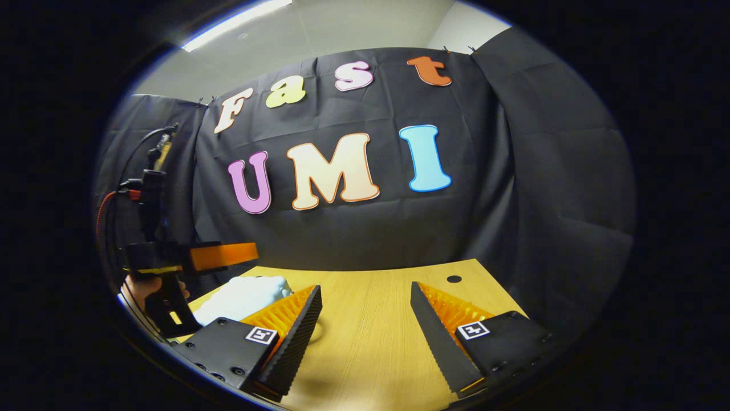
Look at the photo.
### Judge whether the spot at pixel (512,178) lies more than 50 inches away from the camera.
Nope.

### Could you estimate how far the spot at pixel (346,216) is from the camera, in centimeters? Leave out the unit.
73.3

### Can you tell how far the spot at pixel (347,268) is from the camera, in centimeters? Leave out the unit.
76.9

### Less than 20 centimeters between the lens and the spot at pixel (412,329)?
Nope.

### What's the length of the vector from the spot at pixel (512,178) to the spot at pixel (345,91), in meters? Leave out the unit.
0.937

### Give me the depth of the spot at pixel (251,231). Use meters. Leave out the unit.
0.806

